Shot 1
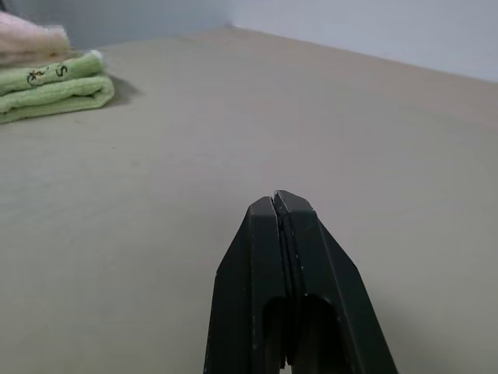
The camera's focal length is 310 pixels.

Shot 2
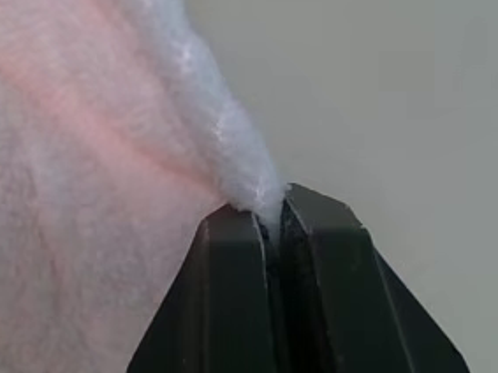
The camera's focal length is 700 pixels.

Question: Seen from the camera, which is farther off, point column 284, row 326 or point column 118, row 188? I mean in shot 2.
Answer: Point column 118, row 188.

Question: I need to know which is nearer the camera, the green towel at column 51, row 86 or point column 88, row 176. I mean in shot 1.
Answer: Point column 88, row 176.

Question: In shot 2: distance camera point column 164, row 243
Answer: 4.0 in.

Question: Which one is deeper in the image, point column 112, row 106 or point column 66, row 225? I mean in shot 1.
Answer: Point column 112, row 106.

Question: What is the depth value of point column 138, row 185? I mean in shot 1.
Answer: 9.9 in.

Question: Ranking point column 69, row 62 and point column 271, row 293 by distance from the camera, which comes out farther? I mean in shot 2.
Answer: Point column 69, row 62.

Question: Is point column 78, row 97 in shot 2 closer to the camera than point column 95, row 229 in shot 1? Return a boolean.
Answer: True

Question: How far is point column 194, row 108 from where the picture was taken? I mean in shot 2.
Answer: 3.7 in.

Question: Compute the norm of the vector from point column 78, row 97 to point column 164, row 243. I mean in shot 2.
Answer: 1.0 in.

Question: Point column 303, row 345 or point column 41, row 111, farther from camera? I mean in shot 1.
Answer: Point column 41, row 111.

